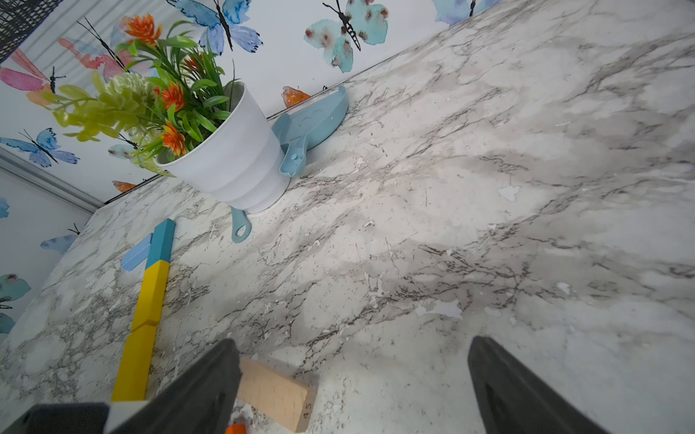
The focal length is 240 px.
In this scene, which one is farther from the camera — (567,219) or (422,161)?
(422,161)

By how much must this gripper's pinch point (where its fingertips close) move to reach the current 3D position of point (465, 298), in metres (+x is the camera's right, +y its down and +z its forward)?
(0.085, 0.006, 0.083)

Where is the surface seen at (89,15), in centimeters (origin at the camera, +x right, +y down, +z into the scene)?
(-41.9, -30.0, 39.1)

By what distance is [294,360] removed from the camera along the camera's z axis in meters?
0.207

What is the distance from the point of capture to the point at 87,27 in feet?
1.319

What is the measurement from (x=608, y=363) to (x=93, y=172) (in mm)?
949

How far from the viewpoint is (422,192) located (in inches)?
9.56

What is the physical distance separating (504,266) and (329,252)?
15.4 centimetres

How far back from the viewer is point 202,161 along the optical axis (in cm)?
24.6

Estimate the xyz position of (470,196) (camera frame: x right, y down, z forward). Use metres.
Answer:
(0.109, -0.016, 0.220)

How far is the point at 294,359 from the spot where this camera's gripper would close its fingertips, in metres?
0.138

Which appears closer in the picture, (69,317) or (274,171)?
(274,171)

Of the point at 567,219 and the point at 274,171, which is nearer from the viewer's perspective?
the point at 567,219

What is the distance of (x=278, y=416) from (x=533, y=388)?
176 mm

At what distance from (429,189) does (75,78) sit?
0.664 m

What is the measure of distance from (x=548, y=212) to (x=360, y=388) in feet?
0.613

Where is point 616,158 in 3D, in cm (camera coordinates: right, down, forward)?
(20.4, -4.1, 18.5)

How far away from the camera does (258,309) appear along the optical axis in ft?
0.826

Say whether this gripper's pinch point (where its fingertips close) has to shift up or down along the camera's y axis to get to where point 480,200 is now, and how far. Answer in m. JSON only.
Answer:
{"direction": "up", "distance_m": 0.063}

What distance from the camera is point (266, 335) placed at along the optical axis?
23.2 centimetres

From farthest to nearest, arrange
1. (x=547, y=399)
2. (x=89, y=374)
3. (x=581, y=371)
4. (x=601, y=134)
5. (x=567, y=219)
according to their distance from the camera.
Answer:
1. (x=89, y=374)
2. (x=601, y=134)
3. (x=567, y=219)
4. (x=581, y=371)
5. (x=547, y=399)

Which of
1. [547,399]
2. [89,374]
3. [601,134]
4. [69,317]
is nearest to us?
[547,399]

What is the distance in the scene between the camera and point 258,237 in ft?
1.026

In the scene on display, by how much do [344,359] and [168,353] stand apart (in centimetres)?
21.9

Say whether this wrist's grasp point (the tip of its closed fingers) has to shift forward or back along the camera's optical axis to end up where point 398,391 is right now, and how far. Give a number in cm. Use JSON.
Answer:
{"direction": "forward", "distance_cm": 7.0}

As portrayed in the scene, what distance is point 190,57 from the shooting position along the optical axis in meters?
0.249

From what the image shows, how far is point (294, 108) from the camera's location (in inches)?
18.44
